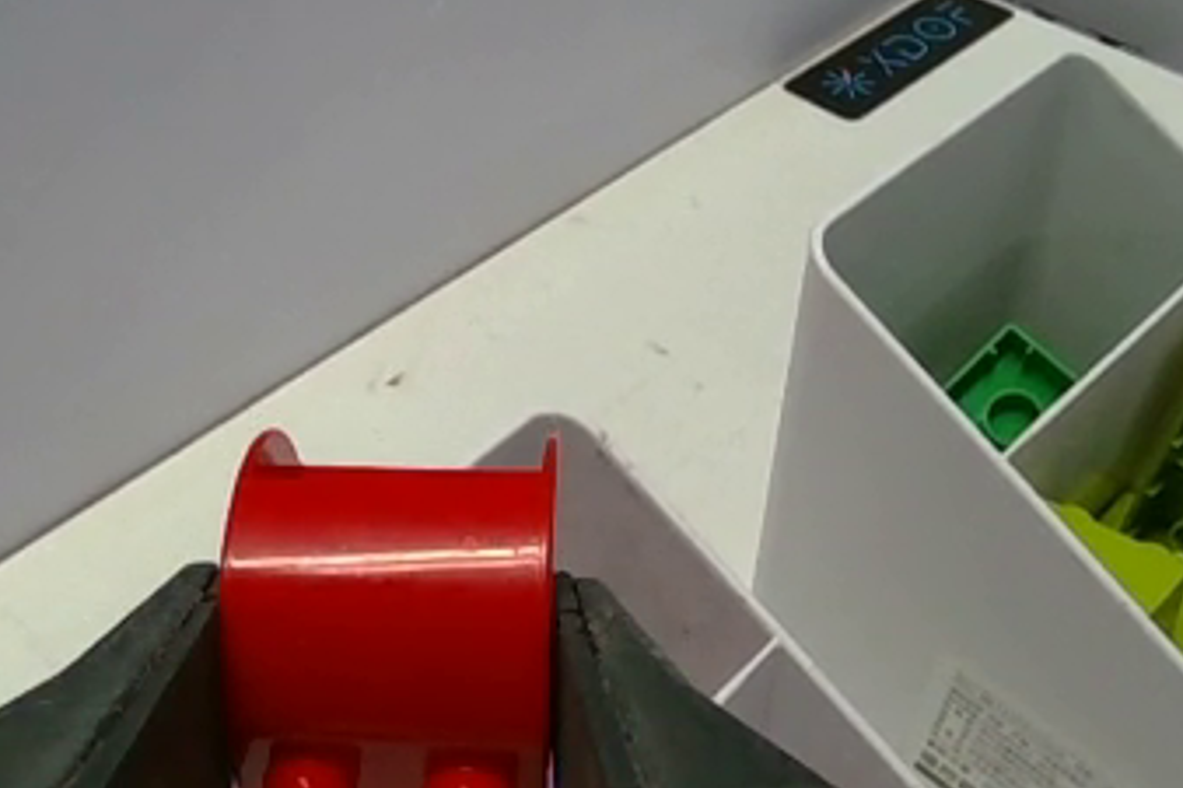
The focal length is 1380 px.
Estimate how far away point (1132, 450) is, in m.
0.292
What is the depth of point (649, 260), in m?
0.449
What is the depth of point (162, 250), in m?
0.355
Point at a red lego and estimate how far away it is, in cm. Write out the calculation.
Pixel: (383, 586)
Endpoints: (227, 680), (549, 686)
Size in pixels = √((549 − 227)² + (686 − 680)²) = 322 px
True size ≈ 3.1 cm
Depth = focal length × true size / size in pixels = 1380 × 3.1 / 322 = 13.3 cm
